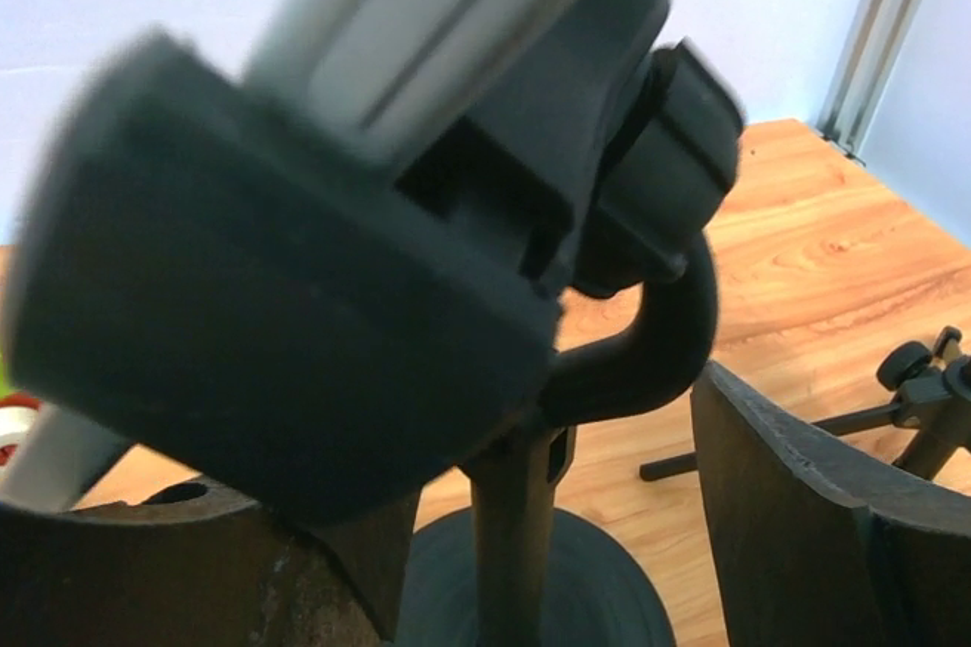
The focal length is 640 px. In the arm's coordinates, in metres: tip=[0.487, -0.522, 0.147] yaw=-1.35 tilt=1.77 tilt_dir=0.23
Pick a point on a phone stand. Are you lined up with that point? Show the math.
Phone stand: pixel (512, 514)
Spot straight below the gripper: (543, 582)
Error right in the image ≈ -0.009 m
Error up in the image ≈ -0.032 m, after correcting for the viewing angle (in raw pixels, the point is above the landing spot)
Image right, in the arm's axes = (cos(yaw), sin(yaw)) = (cos(-1.35), sin(-1.35)) = (0.219, -0.976)
Image up, in the arm's axes = (-sin(yaw), cos(yaw)) = (0.976, 0.219)
Move = error right × image right + error up × image up = -0.009 × (0.219, -0.976) + (-0.032) × (0.976, 0.219) = (-0.033, 0.002) m
New position = tip + move = (0.487, -0.522) + (-0.033, 0.002) = (0.454, -0.520) m
Distance to move = √((-0.033)² + 0.002²) = 0.033 m
Lined up (within 0.02 m)? 0.033 ≥ 0.02, so no
